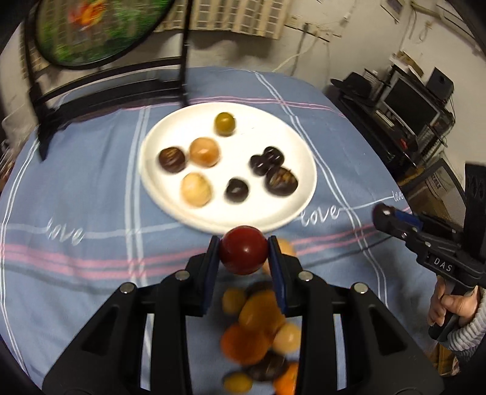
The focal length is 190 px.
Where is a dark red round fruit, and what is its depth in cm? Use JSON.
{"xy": [243, 249], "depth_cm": 10.4}
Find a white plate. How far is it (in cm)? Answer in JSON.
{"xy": [265, 211], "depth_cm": 23.9}
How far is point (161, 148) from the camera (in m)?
0.25
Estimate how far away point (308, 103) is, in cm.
42.7
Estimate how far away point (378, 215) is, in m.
0.16
